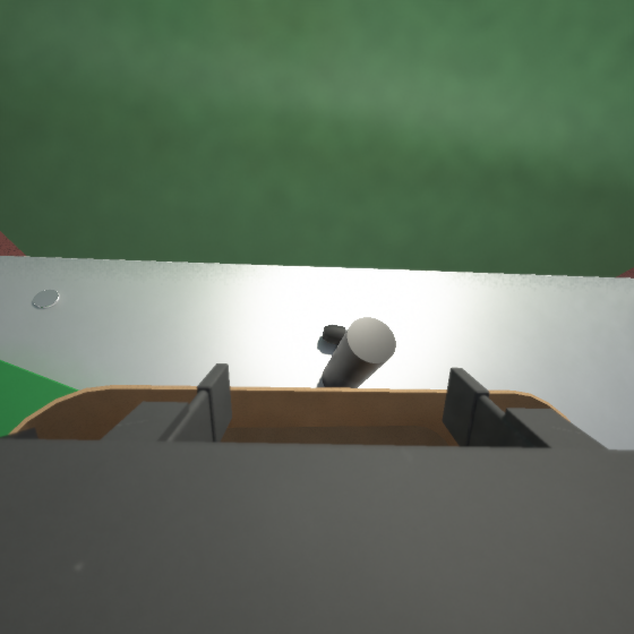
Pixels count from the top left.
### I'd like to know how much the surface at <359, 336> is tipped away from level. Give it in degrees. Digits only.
0

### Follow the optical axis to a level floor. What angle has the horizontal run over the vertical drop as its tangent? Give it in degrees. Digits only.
32

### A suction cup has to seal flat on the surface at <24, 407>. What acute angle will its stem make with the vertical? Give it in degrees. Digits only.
0

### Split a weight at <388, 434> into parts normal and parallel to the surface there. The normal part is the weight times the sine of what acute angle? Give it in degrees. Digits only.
90

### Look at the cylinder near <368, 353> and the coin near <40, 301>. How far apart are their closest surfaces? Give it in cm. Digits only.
25.7

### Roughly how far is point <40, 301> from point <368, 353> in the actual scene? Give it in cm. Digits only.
29.9

